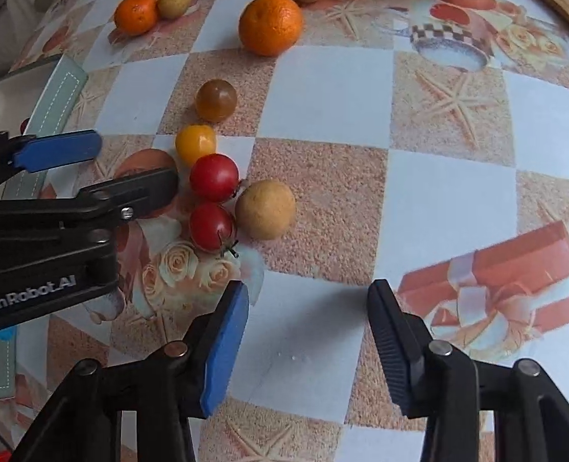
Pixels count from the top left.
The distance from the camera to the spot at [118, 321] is 6 inches.
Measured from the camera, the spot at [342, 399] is 5 inches away.
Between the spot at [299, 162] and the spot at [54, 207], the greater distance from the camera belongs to the spot at [299, 162].
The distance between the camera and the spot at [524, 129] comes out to 5 inches.
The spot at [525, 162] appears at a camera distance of 5 inches.
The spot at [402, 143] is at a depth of 5 inches.
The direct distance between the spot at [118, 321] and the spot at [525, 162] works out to 9 inches.
